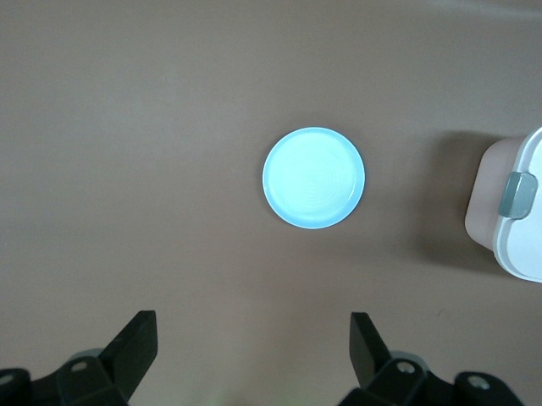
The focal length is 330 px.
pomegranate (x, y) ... No pomegranate in this image.
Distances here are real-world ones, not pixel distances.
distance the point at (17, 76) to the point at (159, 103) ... 27 cm.
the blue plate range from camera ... 61 cm.
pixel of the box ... (525, 245)
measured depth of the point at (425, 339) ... 66 cm.
